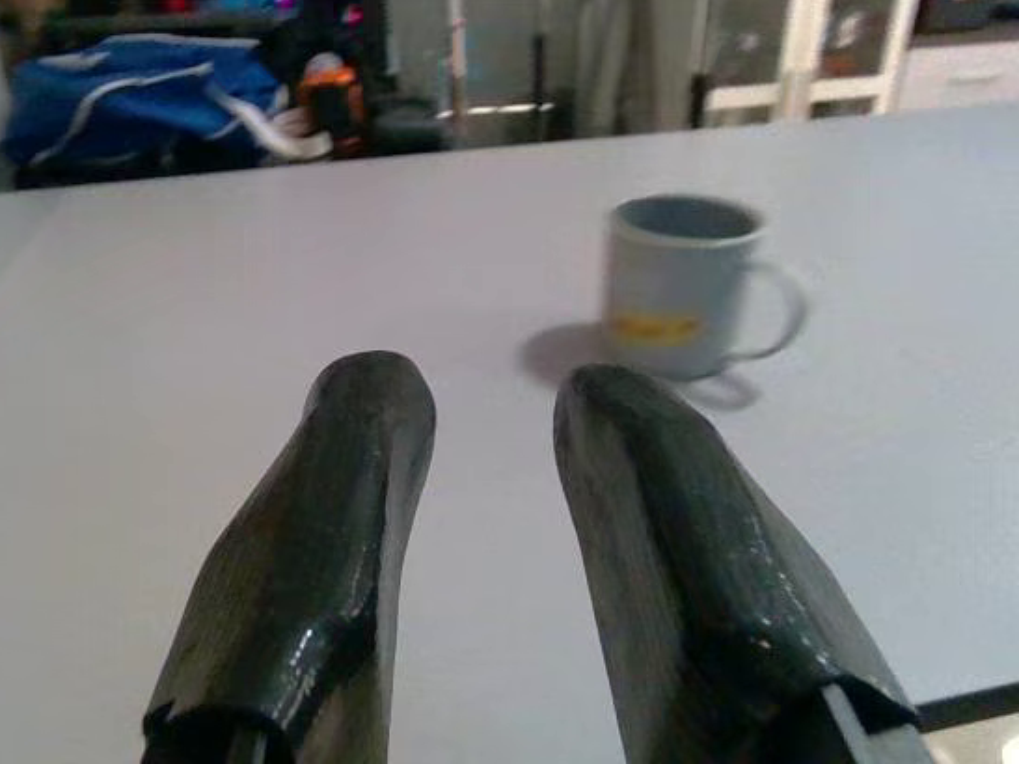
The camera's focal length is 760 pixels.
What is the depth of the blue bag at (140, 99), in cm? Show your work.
Actual span ≈ 31.5 cm
Edge pixels: (13, 101), (283, 98)
Apparent span = √((283 − 13)² + (101 − 98)²) = 270 px
Distance = focal length × actual span / apparent span = 760 × 31.5 / 270 = 88.7 cm
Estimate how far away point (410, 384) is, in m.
0.10
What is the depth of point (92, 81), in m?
0.83
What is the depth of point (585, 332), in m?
0.44
